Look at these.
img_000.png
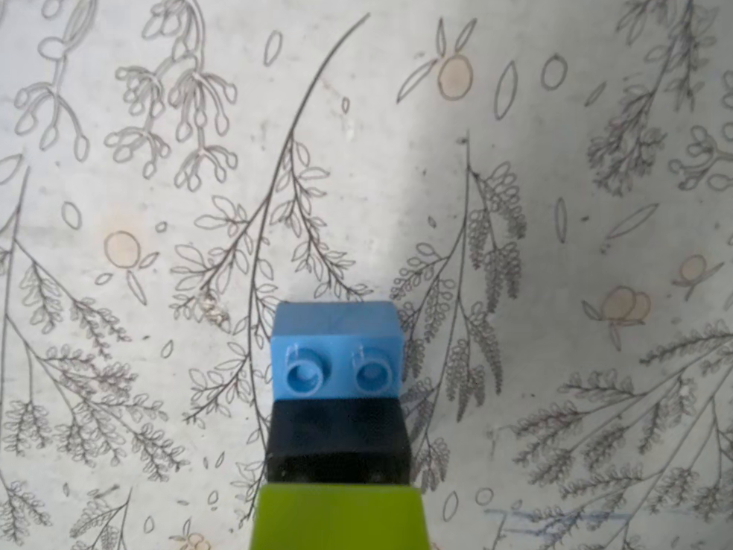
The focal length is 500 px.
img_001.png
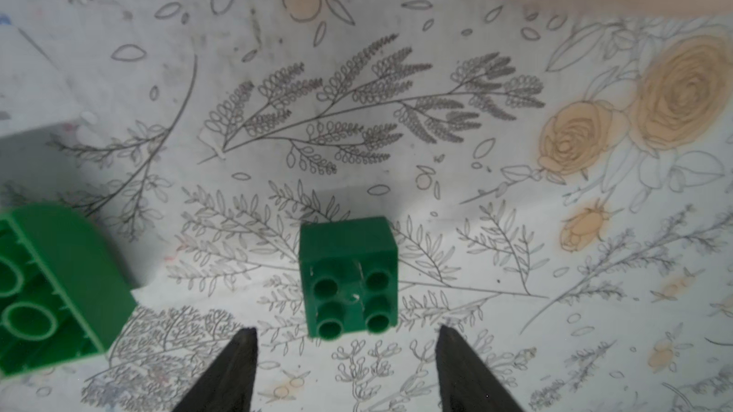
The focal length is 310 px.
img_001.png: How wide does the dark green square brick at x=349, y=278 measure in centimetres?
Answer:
About 3.1 cm, judging by the image.
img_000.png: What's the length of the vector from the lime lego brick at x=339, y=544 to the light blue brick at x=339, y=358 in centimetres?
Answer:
They're about 4.2 cm apart.
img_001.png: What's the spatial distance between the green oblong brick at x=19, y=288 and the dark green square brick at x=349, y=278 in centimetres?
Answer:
It's about 9.2 cm.
